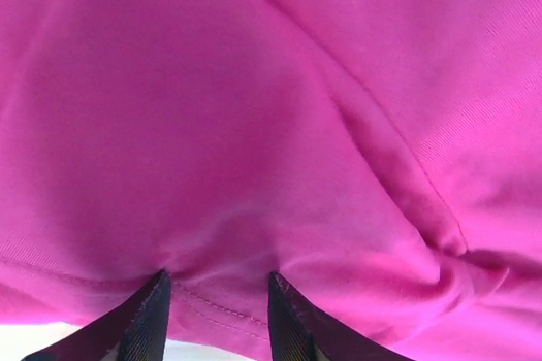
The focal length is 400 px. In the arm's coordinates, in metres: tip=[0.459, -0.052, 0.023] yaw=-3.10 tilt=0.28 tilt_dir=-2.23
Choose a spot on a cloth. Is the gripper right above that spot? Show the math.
Cloth: at (95, 132)
Spot straight below the gripper: (217, 281)
Gap right in the image ≈ -0.034 m
Gap up in the image ≈ 0.059 m
Image right, in the arm's axes = (cos(yaw), sin(yaw)) = (cos(-3.10), sin(-3.10)) = (-0.999, -0.042)
Image up, in the arm's axes = (-sin(yaw), cos(yaw)) = (0.042, -0.999)
Move = gap right · image right + gap up · image up = -0.034 · (-0.999, -0.042) + 0.059 · (0.042, -0.999) = (0.036, -0.058) m
New position = tip + move = (0.459, -0.052) + (0.036, -0.058) = (0.495, -0.110) m
Length of the move = √(0.036² + (-0.058)²) = 0.068 m
Lined up (within 0.02 m)? 0.068 ≥ 0.02, so no
